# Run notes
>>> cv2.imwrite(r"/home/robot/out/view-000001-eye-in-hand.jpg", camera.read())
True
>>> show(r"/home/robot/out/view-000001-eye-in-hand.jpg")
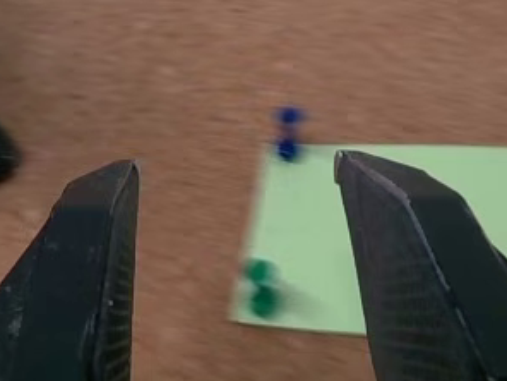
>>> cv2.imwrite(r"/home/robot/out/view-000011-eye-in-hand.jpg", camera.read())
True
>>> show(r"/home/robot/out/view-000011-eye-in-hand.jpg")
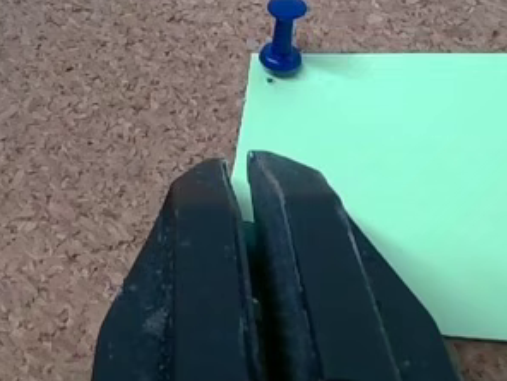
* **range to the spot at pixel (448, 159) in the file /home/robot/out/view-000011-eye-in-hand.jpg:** 116mm
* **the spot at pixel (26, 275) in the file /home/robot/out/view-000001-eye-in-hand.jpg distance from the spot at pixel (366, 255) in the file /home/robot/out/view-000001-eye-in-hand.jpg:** 47mm
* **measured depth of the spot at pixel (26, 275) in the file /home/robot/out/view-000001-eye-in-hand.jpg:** 68mm
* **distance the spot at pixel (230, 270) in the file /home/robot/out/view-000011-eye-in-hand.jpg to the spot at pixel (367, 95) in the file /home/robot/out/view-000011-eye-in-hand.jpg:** 61mm
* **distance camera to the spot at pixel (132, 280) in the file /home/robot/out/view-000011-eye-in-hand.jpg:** 74mm
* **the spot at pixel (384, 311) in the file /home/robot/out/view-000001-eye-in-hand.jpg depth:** 89mm
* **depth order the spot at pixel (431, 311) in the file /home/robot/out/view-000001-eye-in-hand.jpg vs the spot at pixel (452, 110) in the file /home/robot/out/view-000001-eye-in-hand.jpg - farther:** The spot at pixel (452, 110) in the file /home/robot/out/view-000001-eye-in-hand.jpg
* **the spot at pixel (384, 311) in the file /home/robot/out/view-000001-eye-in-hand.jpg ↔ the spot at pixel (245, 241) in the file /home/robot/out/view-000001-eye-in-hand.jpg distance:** 84mm
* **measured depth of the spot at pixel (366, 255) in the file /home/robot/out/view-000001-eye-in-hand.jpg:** 95mm
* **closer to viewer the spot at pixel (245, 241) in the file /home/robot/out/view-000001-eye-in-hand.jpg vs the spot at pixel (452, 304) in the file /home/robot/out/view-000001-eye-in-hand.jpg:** The spot at pixel (452, 304) in the file /home/robot/out/view-000001-eye-in-hand.jpg
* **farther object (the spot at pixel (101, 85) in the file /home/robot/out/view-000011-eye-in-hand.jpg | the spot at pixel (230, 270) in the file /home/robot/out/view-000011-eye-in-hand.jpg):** The spot at pixel (101, 85) in the file /home/robot/out/view-000011-eye-in-hand.jpg
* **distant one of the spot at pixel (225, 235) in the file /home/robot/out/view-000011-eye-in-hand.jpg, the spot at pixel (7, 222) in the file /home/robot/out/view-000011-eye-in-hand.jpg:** The spot at pixel (7, 222) in the file /home/robot/out/view-000011-eye-in-hand.jpg
